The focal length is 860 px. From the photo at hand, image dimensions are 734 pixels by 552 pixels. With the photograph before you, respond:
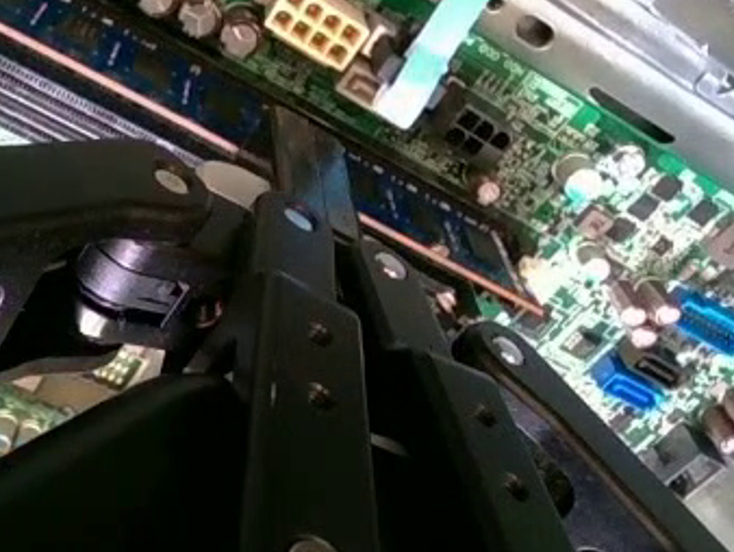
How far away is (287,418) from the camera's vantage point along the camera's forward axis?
0.078m

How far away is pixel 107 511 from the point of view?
68mm

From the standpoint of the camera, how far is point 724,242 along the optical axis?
21.2cm

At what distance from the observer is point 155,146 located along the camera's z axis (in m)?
0.115

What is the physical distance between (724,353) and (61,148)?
181 mm

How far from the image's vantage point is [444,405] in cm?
9.4

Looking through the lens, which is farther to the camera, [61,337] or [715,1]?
[715,1]

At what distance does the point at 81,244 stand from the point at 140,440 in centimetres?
2.8

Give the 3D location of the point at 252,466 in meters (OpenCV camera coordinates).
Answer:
(-0.009, 0.015, 0.071)

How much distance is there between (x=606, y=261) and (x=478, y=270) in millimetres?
47

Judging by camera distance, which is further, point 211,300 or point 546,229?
point 546,229

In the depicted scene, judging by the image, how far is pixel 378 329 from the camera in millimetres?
111

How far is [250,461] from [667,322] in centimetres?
16.8

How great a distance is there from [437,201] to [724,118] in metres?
0.072

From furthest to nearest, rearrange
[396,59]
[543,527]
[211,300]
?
[396,59] → [211,300] → [543,527]

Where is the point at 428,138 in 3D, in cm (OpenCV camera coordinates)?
(1.3, -3.0, 18.9)

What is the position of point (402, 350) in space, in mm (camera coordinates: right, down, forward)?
(4, 9, 104)

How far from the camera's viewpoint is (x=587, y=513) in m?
0.108

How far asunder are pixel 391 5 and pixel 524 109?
0.125 ft

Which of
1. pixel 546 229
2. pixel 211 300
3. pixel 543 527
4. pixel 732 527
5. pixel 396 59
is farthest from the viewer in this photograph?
pixel 732 527

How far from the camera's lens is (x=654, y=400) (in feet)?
0.767

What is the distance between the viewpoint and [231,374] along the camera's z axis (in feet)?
0.307
